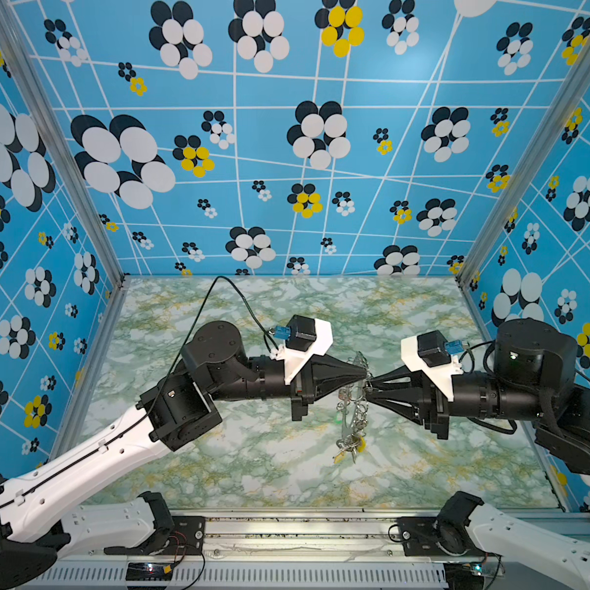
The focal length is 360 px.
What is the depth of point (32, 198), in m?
0.840
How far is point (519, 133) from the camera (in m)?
0.886
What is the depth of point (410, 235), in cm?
113.3
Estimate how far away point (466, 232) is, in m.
1.110
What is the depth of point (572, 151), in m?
0.835
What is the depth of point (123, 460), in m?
0.419
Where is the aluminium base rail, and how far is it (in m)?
(247, 552), 0.733 m
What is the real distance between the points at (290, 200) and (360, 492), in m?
0.779
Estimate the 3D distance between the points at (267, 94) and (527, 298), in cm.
85.3
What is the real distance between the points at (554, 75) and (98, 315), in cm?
133.3
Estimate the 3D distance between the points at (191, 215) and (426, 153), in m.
0.665
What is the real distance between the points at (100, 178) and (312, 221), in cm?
60.8
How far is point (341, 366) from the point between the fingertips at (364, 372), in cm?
3.6
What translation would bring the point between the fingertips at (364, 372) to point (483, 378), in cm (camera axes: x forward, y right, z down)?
-3.5, 13.6, 0.1
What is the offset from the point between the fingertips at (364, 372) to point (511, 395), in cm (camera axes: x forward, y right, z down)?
-5.4, 15.8, 1.7
